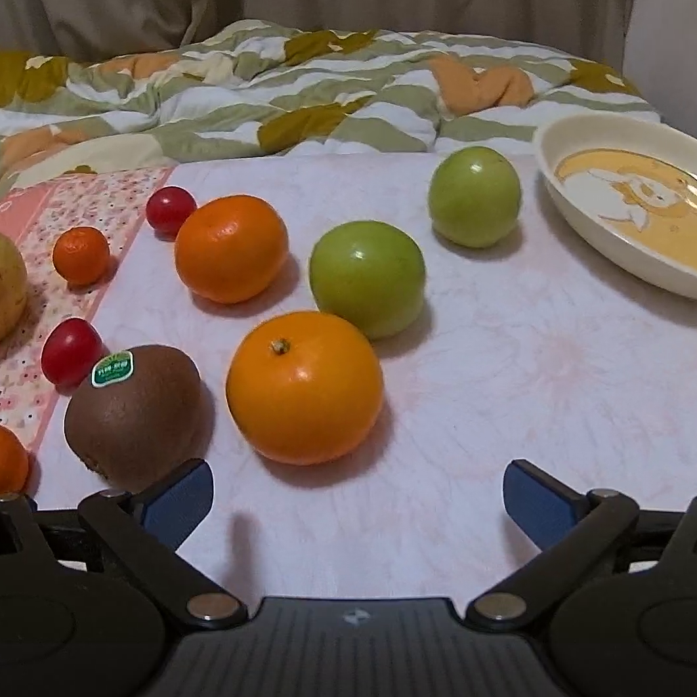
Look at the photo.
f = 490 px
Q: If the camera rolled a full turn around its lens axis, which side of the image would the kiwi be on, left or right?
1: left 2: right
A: 1
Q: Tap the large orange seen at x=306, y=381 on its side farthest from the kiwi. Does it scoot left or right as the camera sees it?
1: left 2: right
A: 1
